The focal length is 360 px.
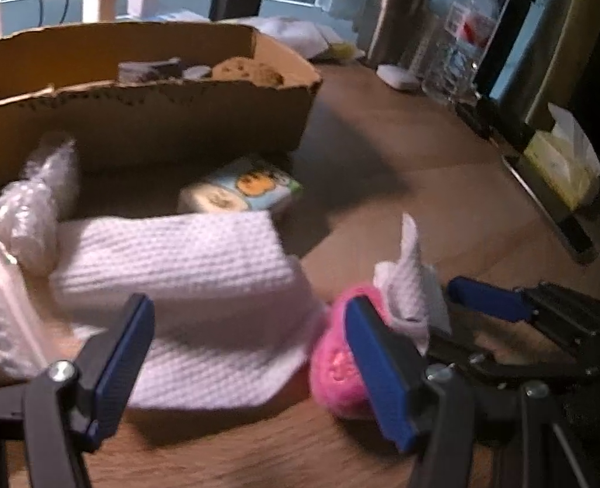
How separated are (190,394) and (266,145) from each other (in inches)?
7.47

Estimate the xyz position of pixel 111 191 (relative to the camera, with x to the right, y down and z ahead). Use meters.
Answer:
(-0.120, -0.033, 0.204)

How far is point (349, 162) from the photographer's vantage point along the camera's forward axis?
1.004 ft

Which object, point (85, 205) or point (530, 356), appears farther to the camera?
point (530, 356)

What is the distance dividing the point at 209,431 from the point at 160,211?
0.435 feet

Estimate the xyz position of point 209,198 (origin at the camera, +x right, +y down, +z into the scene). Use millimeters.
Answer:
(-51, -25, 196)

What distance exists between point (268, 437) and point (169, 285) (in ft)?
0.274

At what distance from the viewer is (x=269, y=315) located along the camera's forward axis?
171mm

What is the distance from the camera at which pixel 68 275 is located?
0.472 ft

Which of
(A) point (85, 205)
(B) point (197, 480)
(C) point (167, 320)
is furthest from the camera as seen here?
(A) point (85, 205)

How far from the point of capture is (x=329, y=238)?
9.39 inches

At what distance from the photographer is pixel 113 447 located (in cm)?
11.9

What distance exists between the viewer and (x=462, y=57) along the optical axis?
422 millimetres

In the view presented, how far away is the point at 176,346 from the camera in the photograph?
158 mm

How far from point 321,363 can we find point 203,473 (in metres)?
0.072

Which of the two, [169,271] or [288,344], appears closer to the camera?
[169,271]

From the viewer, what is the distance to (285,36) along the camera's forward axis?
16.25 inches

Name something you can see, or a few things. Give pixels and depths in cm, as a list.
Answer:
- cardboard box [132, 120]: 18.7 cm
